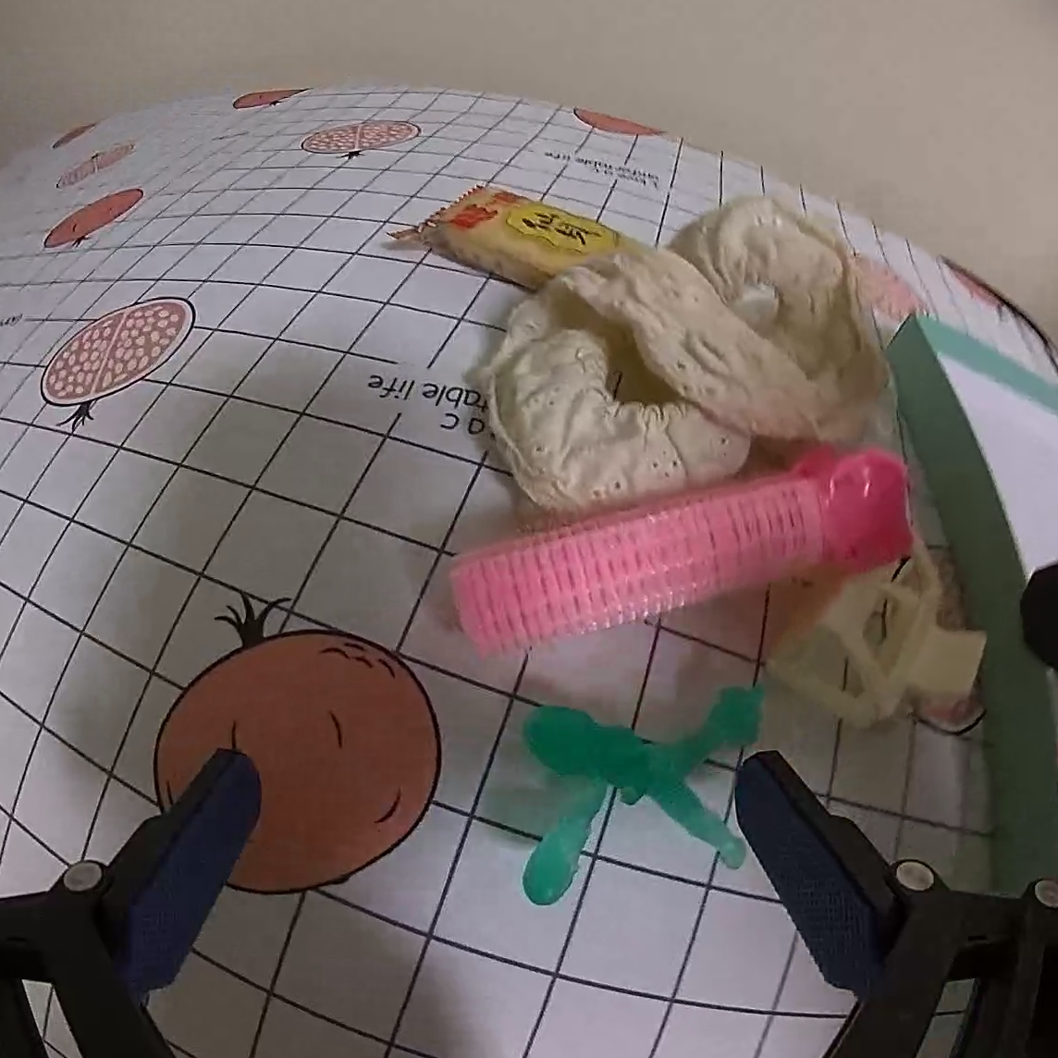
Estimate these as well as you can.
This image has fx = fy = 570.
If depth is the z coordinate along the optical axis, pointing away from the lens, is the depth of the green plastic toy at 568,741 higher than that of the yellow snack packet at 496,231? no
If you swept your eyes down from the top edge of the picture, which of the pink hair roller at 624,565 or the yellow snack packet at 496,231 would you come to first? the yellow snack packet
